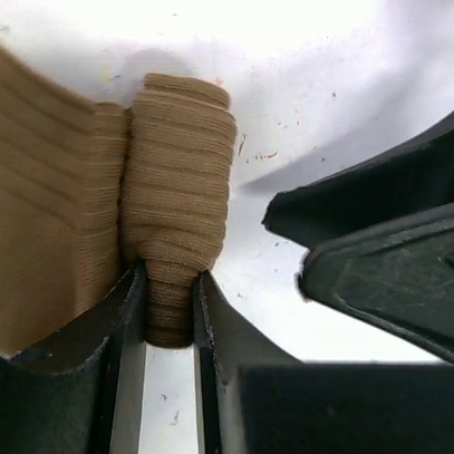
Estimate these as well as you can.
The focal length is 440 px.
- required jaw opening for the tan sock at (175, 184) (metres): 0.034
- the tan sock at (175, 184) depth value (metres): 0.138
- approx. length of the tan sock at (175, 184) (metres): 0.084
